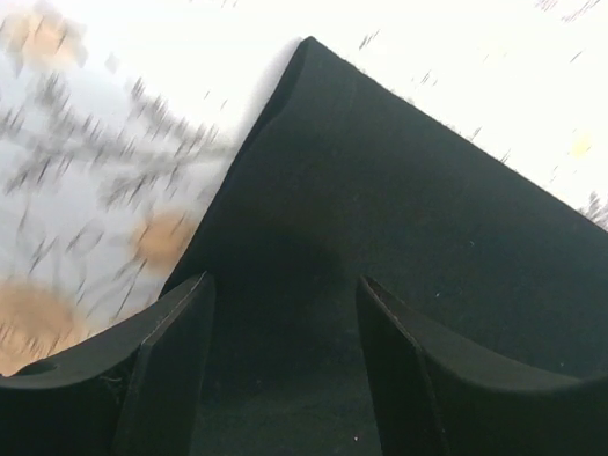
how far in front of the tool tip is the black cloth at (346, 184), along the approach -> about 3.1cm
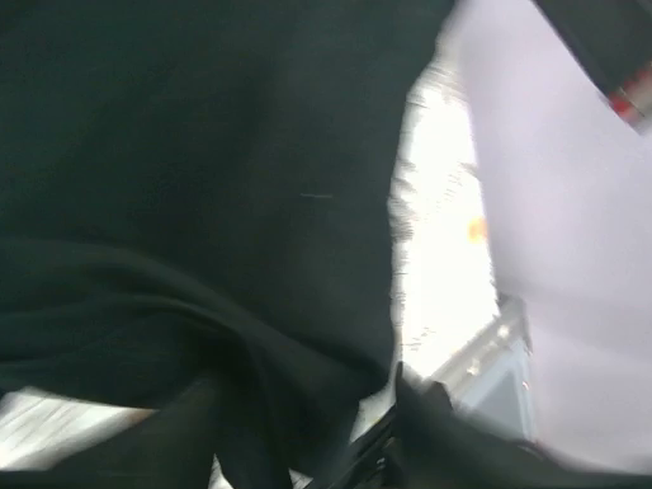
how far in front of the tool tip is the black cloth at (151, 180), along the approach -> about 18.4cm
